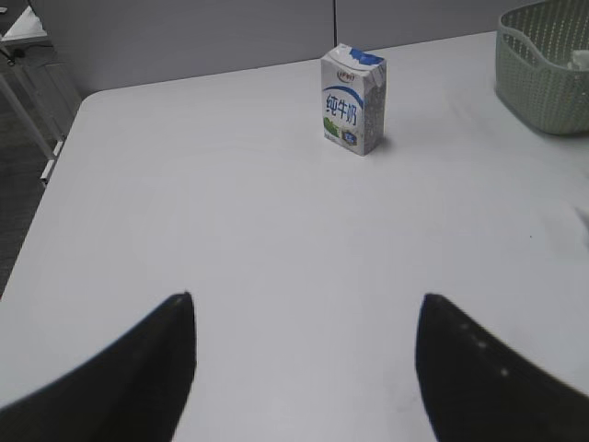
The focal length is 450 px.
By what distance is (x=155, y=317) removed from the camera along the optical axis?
0.102m

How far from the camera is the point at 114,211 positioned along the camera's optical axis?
49.2 cm

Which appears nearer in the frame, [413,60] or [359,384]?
[359,384]

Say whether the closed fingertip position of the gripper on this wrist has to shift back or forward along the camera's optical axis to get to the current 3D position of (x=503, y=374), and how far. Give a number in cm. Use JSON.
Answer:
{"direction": "back", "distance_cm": 4.1}

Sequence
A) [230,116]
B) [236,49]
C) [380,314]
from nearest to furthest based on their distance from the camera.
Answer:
[380,314], [230,116], [236,49]

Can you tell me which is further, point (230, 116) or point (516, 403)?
point (230, 116)

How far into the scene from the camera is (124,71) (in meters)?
0.652

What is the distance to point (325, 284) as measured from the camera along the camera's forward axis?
40.1cm

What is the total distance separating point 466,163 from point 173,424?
452 mm

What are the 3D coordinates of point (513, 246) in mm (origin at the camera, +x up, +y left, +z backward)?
(-36, -198, -411)

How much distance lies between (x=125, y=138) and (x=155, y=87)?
0.119 meters

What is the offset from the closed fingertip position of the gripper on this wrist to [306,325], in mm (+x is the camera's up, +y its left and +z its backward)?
(-68, -8, -256)

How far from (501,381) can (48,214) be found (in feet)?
1.709

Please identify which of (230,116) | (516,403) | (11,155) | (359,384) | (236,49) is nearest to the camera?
(516,403)

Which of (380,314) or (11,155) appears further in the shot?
(11,155)

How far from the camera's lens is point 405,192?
1.541ft

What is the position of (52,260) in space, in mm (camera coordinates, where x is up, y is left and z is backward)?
(-54, 239, -453)

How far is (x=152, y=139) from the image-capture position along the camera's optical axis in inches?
22.67

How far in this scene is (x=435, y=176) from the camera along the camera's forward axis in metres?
0.482

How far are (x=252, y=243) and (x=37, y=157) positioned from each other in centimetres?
154.0

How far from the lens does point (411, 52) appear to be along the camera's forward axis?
0.666m

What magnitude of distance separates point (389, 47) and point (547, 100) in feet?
0.896

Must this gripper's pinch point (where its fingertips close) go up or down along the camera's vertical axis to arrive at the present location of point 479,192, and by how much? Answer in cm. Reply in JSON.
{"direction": "up", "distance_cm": 4.5}

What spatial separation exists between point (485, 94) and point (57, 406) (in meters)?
0.601

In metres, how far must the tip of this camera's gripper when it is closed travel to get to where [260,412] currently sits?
0.244

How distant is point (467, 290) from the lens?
0.384m

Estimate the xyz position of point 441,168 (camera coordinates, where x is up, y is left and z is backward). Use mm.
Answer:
(40, -158, -489)
